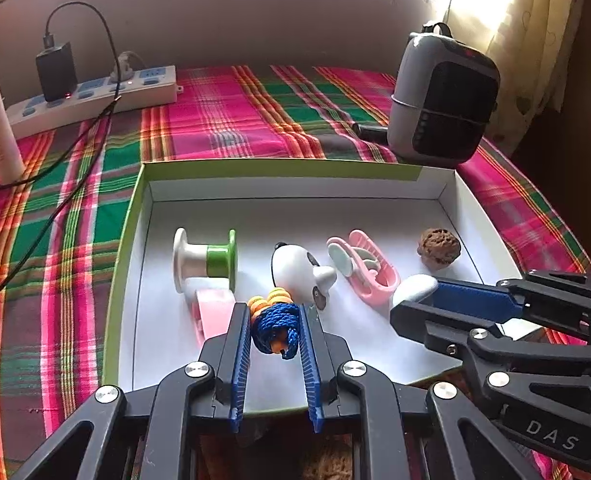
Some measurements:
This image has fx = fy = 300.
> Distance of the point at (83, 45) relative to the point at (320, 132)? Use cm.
40.1
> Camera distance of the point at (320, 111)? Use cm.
32.6
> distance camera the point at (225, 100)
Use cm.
31.5
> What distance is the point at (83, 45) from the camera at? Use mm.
299
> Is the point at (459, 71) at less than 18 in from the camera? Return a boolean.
true
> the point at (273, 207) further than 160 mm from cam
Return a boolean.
true
